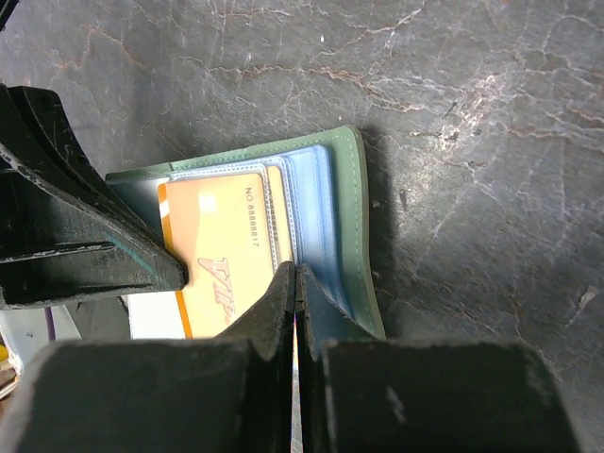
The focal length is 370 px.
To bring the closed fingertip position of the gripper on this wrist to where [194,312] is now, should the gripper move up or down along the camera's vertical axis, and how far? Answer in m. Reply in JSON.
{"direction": "down", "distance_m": 0.025}

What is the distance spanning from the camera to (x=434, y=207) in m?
0.12

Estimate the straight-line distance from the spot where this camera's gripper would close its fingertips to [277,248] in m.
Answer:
0.01

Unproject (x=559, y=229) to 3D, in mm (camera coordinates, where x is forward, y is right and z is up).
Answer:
(97, 68, -1)

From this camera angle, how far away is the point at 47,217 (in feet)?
0.55

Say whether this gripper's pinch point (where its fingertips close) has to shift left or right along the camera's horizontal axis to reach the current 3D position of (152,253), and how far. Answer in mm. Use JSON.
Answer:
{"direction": "left", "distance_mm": 65}

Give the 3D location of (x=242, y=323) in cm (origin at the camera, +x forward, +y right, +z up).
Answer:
(8.7, -1.4, -2.3)

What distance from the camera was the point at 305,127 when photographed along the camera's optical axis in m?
0.15

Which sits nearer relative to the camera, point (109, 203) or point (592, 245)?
point (592, 245)

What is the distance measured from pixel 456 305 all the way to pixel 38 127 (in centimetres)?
19.5

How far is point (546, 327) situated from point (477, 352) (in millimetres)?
89

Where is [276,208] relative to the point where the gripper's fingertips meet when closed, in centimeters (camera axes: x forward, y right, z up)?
(0.1, -0.8, 2.6)

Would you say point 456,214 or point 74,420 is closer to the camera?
point 74,420

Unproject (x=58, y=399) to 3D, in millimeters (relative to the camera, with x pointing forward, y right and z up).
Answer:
(31, -21, -15)

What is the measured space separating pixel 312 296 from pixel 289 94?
0.09 m

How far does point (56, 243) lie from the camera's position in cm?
17.1

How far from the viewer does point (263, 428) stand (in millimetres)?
54

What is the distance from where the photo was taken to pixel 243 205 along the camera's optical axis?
157mm

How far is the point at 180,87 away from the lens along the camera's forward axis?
19.6 centimetres

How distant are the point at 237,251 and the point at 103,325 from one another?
0.24 metres

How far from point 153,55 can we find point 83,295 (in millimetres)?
135

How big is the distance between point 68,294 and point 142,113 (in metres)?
0.12

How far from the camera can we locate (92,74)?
26.4 centimetres

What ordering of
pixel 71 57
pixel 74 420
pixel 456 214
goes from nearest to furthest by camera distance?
1. pixel 74 420
2. pixel 456 214
3. pixel 71 57

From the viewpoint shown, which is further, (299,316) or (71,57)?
(71,57)

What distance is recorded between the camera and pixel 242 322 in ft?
0.29

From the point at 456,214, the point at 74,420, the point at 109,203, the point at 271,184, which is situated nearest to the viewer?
the point at 74,420
